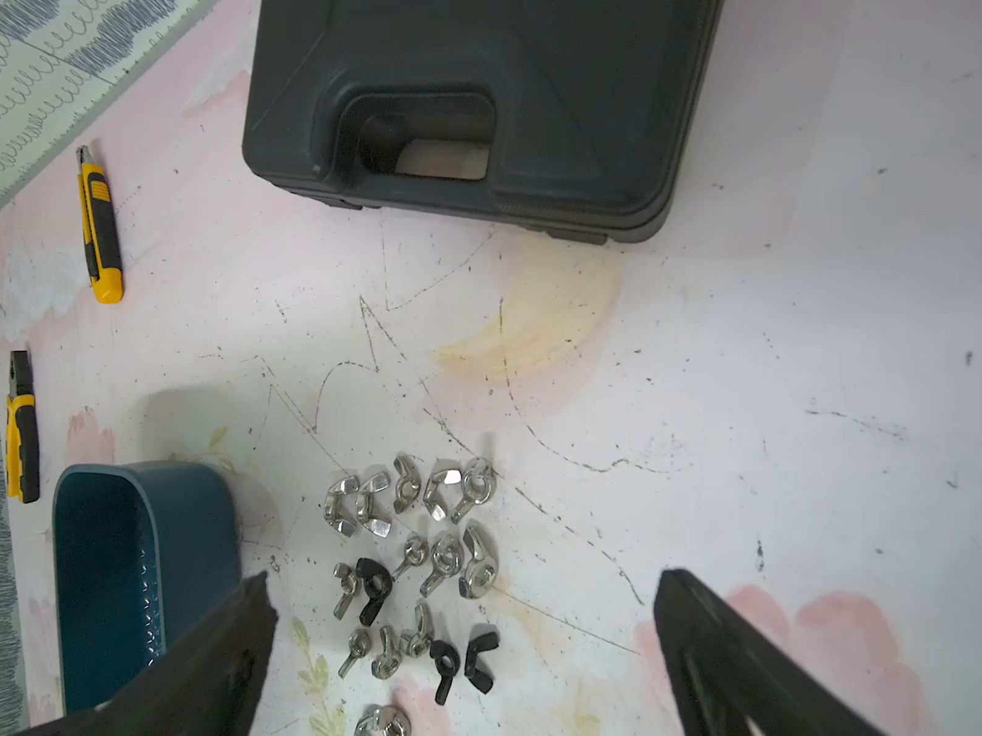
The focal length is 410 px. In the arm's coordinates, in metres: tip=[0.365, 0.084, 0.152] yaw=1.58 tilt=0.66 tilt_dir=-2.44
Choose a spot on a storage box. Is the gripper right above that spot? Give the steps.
Storage box: at (185, 530)
Going straight down, the gripper lands at: (579, 471)
Error right in the picture ≈ -0.273 m
Error up in the picture ≈ -0.060 m
Picture right, in the arm's axes = (cos(yaw), sin(yaw)) = (cos(1.58), sin(1.58)) = (-0.009, 1.000)
Picture up, in the arm's axes = (-sin(yaw), cos(yaw)) = (-1.000, -0.009)
Move = error right × picture right + error up × picture up = -0.273 × (-0.009, 1.000) + (-0.060) × (-1.000, -0.009) = (0.062, -0.272) m
Target = tip + move = (0.365, 0.084) + (0.062, -0.272) = (0.427, -0.188) m
Distance to move = √(0.062² + (-0.272)²) = 0.279 m
Lined up (within 0.02 m)? 0.279 ≥ 0.02, so no
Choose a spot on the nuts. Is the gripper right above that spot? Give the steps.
Nuts: at (415, 560)
Going straight down, the gripper lands at: (579, 471)
Error right in the picture ≈ -0.102 m
Error up in the picture ≈ -0.064 m
Picture right, in the arm's axes = (cos(yaw), sin(yaw)) = (cos(1.58), sin(1.58)) = (-0.009, 1.000)
Picture up, in the arm's axes = (-sin(yaw), cos(yaw)) = (-1.000, -0.009)
Move = error right × picture right + error up × picture up = -0.102 × (-0.009, 1.000) + (-0.064) × (-1.000, -0.009) = (0.065, -0.101) m
Target = tip + move = (0.365, 0.084) + (0.065, -0.101) = (0.430, -0.017) m
Distance to move = √(0.065² + (-0.101)²) = 0.120 m
Lined up (within 0.02 m)? 0.120 ≥ 0.02, so no
